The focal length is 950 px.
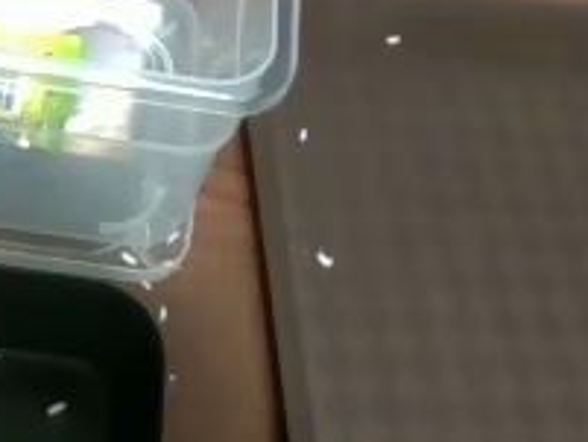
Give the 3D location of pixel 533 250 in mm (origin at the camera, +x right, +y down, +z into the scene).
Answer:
(92, 13, 412)

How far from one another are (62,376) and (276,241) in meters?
0.10

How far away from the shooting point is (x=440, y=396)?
14.20 inches

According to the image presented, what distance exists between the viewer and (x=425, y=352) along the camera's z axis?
0.37 metres

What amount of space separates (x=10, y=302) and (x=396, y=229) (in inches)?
6.40

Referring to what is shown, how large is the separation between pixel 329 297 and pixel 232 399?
58 millimetres

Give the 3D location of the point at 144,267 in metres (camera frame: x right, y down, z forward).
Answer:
(-0.055, 0.017, 0.349)

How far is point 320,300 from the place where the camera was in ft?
1.20

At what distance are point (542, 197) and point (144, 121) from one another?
21.2 centimetres

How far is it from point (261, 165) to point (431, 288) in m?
0.08

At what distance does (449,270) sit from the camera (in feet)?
1.29

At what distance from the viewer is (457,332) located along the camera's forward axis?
0.38 m

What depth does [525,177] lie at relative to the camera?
0.43 m

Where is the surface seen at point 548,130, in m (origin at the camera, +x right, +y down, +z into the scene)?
(0.104, -0.037, 0.450)

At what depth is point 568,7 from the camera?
0.48 meters

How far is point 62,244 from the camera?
0.34 metres

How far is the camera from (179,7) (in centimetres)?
39.6
